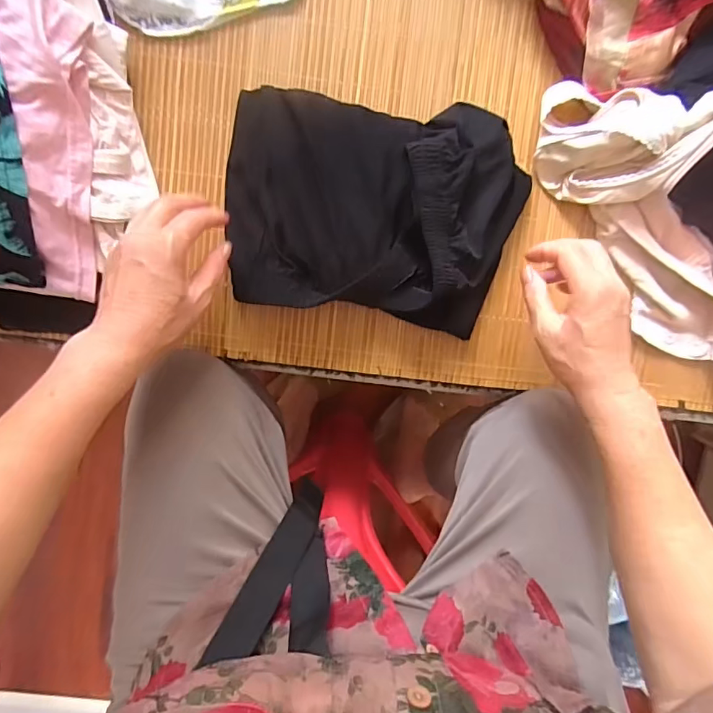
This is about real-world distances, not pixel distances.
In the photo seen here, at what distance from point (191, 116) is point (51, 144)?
0.122 metres

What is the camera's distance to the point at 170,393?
417 mm

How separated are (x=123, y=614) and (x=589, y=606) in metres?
0.388

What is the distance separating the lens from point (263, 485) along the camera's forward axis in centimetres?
44.3

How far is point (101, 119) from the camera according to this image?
0.419 m

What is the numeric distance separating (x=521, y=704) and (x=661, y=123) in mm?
450

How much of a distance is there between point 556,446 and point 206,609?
12.88 inches

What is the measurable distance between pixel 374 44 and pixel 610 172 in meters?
0.249

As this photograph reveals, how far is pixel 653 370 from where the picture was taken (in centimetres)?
51.3

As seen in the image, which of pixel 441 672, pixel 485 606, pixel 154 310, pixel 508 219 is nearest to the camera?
pixel 441 672

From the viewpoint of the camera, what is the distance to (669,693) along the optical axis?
31.3 cm

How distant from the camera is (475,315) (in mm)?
484

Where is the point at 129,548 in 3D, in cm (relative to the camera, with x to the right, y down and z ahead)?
(-19.1, 16.2, 41.5)

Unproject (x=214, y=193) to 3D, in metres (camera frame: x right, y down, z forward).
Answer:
(-0.133, -0.153, 0.461)

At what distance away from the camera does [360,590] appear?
39.4cm

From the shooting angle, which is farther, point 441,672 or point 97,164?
point 97,164

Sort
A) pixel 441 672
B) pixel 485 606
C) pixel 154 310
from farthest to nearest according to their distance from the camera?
pixel 485 606 > pixel 154 310 > pixel 441 672

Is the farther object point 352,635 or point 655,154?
point 655,154

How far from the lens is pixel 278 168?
430mm

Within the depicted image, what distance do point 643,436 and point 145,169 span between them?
0.468 metres

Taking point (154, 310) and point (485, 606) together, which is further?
point (485, 606)

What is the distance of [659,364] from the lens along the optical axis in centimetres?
51.3

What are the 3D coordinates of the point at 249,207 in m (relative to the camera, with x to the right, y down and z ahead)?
(-0.097, -0.135, 0.447)
